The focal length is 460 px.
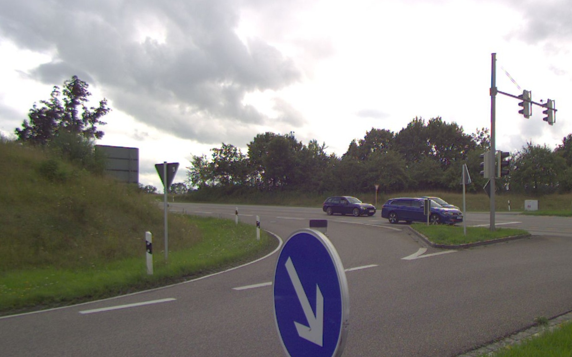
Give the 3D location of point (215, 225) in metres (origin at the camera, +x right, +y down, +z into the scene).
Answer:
(-3.78, 2.48, 25.21)

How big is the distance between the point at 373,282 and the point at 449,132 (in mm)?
67358

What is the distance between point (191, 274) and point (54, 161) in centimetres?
1025

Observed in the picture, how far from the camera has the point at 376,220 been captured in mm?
26330

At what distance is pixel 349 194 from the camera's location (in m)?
61.8

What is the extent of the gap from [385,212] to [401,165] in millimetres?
39023

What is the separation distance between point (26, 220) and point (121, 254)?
8.89 feet

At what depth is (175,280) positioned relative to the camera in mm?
10254

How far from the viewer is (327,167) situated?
68.3m

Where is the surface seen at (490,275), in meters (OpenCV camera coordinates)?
(4.30, 1.95, 9.27)

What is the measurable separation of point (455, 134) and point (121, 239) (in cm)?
6673

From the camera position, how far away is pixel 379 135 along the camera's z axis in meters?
74.2

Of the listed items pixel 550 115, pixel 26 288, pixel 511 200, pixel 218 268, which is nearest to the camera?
pixel 26 288

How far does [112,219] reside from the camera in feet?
56.6

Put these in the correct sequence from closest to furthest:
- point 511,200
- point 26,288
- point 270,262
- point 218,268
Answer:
point 26,288 → point 218,268 → point 270,262 → point 511,200

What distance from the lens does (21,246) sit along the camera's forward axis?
40.8 feet

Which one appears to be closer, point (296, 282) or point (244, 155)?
point (296, 282)

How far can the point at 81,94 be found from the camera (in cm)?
3206

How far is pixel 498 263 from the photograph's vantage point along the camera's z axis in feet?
35.9

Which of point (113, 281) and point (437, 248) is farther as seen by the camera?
point (437, 248)

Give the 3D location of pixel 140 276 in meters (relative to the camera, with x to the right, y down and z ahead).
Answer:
(-3.13, 2.06, 10.18)

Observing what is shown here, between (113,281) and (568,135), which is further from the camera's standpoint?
(568,135)

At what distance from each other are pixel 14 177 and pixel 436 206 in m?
19.0
